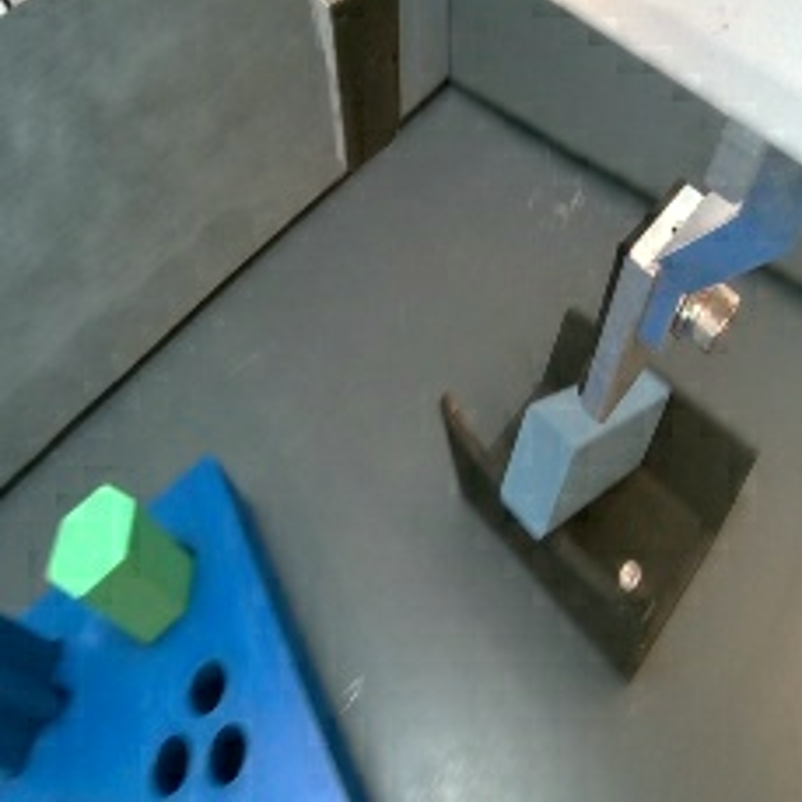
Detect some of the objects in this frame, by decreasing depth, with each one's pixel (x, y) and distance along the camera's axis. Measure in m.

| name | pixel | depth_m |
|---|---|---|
| black metal bracket | [625, 562] | 0.289 |
| blue board with holes | [225, 705] | 0.249 |
| green hexagonal block | [106, 555] | 0.238 |
| light blue block | [565, 457] | 0.228 |

